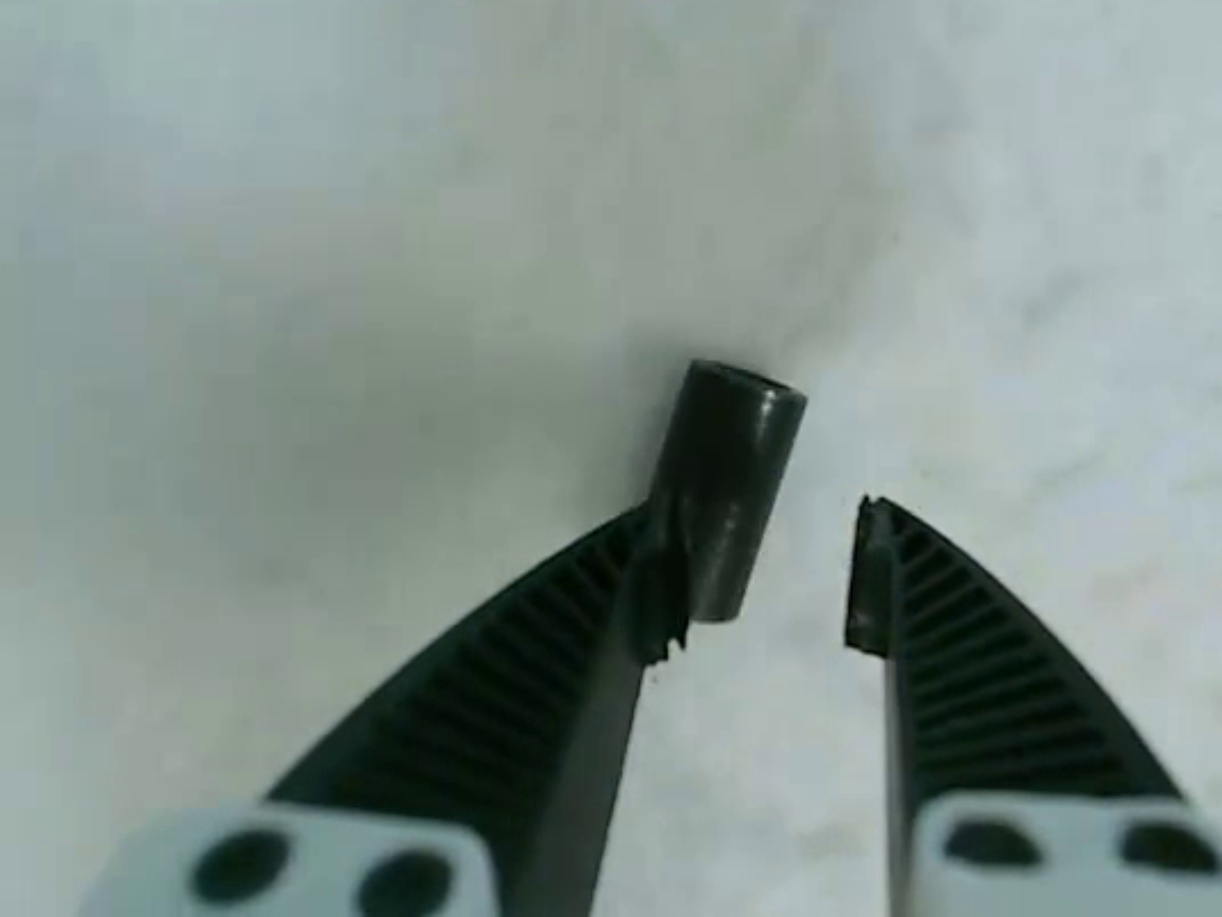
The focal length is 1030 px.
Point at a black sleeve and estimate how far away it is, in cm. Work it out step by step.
Position in the image: (730, 484)
Edges: (657, 474), (771, 512)
Size in pixels = sqrt((771 - 657)^2 + (512 - 474)^2) = 120 px
Physical size: about 1.7 cm
Distance = focal length * physical size / size in pixels = 1030 * 1.7 / 120 = 14.6 cm
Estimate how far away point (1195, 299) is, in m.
0.162
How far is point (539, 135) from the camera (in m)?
0.151
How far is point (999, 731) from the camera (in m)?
0.090
